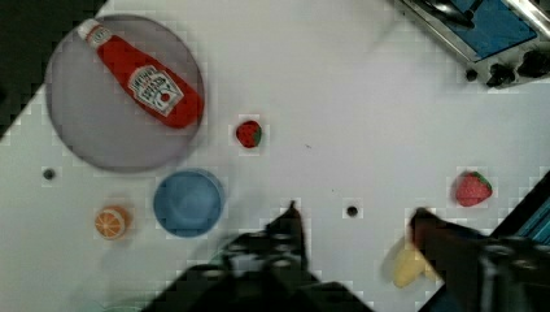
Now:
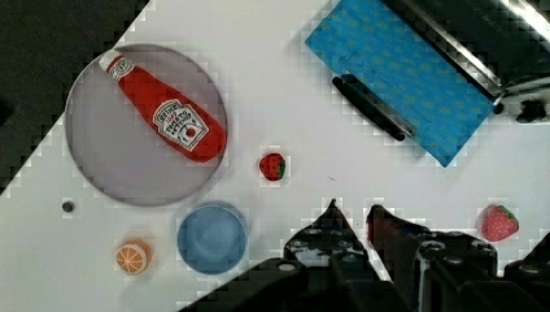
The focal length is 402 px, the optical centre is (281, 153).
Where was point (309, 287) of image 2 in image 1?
on the gripper
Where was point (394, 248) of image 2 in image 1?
on the gripper
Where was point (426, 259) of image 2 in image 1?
on the gripper
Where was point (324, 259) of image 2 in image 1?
on the gripper
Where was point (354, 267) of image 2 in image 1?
on the gripper
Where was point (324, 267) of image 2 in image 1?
on the gripper
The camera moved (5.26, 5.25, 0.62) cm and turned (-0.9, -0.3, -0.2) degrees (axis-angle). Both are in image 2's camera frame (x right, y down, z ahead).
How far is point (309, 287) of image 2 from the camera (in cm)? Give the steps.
Match in image 1: it moves with the camera, so can't triangulate
Depth ~ 10.8 cm
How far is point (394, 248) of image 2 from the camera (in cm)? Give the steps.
Match in image 1: it moves with the camera, so can't triangulate
Depth ~ 14.1 cm
